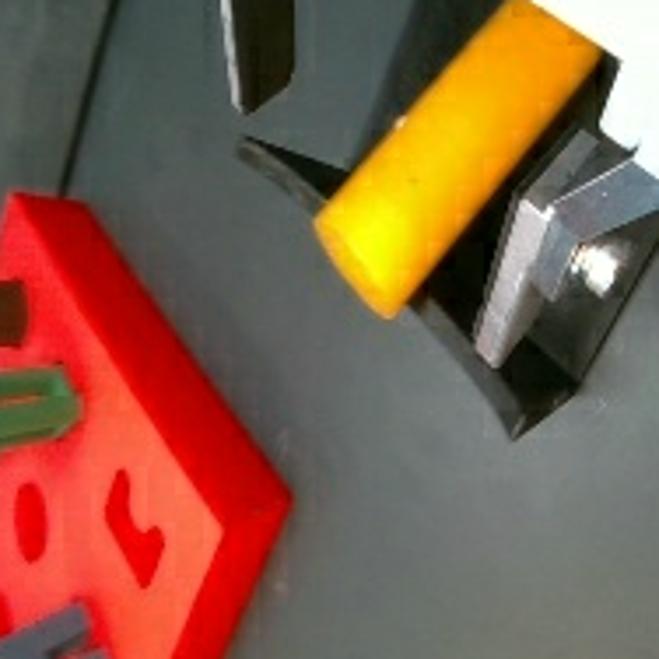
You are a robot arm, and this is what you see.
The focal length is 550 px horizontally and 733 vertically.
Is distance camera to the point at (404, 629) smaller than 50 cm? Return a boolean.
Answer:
true
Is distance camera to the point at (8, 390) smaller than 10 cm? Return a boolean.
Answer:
false
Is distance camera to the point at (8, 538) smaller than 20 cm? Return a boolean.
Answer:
false
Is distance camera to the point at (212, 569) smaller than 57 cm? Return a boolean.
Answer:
true
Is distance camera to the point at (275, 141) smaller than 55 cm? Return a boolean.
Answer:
true
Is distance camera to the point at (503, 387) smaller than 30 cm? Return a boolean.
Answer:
true
